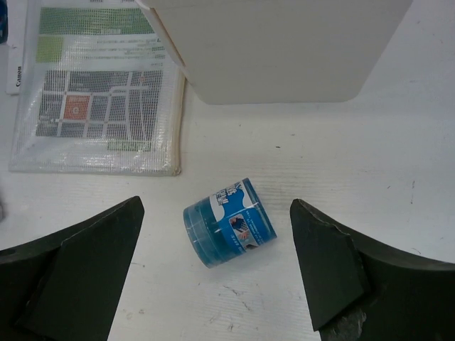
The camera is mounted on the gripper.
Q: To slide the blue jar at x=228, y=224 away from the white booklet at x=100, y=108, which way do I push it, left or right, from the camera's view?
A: right
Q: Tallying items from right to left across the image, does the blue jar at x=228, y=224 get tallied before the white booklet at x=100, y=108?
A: yes
